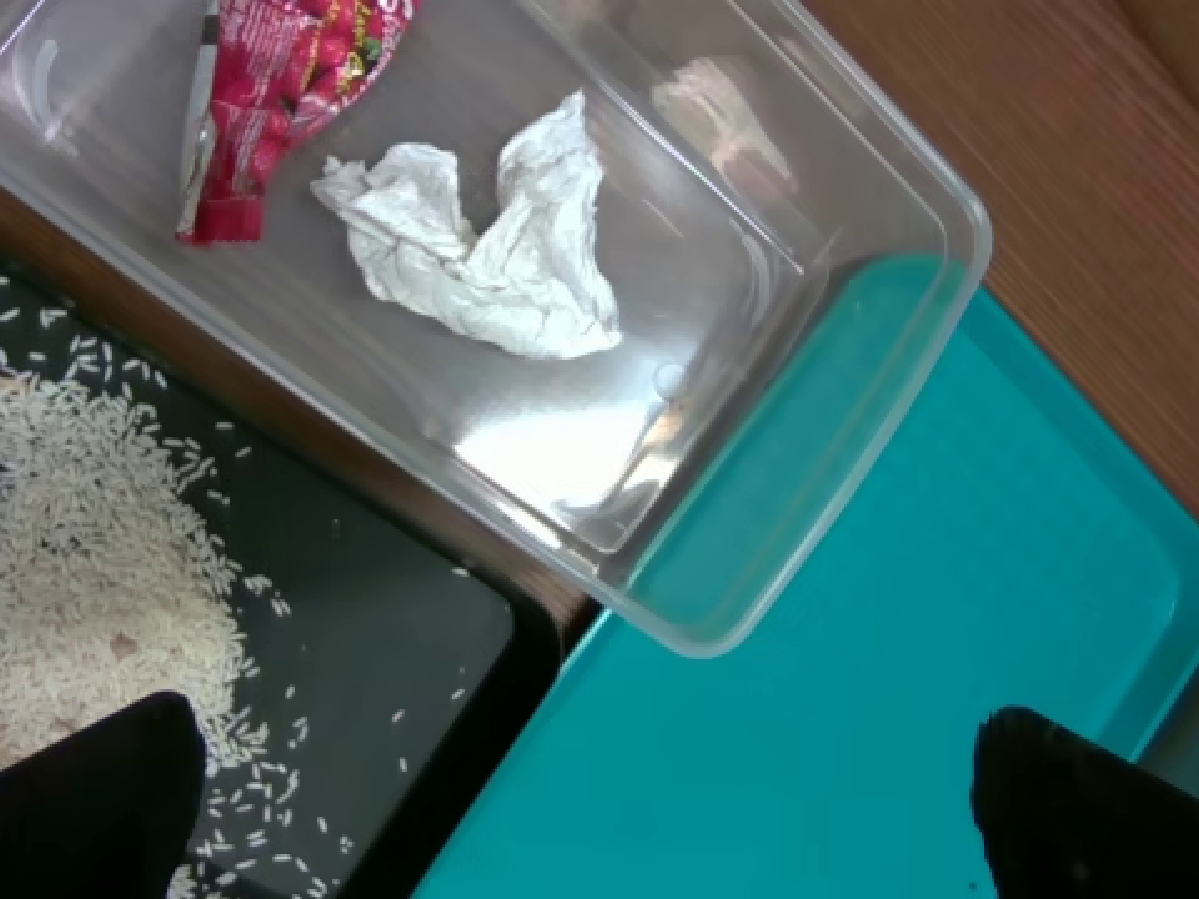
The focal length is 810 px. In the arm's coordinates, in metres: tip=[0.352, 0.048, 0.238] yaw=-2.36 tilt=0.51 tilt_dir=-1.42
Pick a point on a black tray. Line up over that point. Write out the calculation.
Black tray: at (408, 633)
Spot straight below the gripper: (400, 503)
Gap right in the picture ~ 0.004 m
Gap up in the picture ~ -0.053 m
Picture right, in the arm's axes = (cos(yaw), sin(yaw)) = (cos(-2.36), sin(-2.36)) = (-0.710, -0.704)
Picture up, in the arm's axes = (-sin(yaw), cos(yaw)) = (0.704, -0.710)
Move = gap right * picture right + gap up * picture up = 0.004 * (-0.710, -0.704) + (-0.053) * (0.704, -0.710) = (-0.040, 0.035) m
Target = tip + move = (0.352, 0.048) + (-0.040, 0.035) = (0.312, 0.083) m
Distance to move = sqrt((-0.040)**2 + 0.035**2) = 0.053 m
Lined up to begin with (within 0.02 m)? 0.053 >= 0.02, so no
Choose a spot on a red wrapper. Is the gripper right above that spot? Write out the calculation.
Red wrapper: at (298, 53)
Spot straight below the gripper: (400, 503)
Gap right in the picture ~ -0.037 m
Gap up in the picture ~ 0.160 m
Picture right, in the arm's axes = (cos(yaw), sin(yaw)) = (cos(-2.36), sin(-2.36)) = (-0.710, -0.704)
Picture up, in the arm's axes = (-sin(yaw), cos(yaw)) = (0.704, -0.710)
Move = gap right * picture right + gap up * picture up = -0.037 * (-0.710, -0.704) + 0.160 * (0.704, -0.710) = (0.139, -0.088) m
Target = tip + move = (0.352, 0.048) + (0.139, -0.088) = (0.491, -0.040) m
Distance to move = sqrt(0.139**2 + (-0.088)**2) = 0.165 m
Lined up (within 0.02 m)? 0.165 >= 0.02, so no
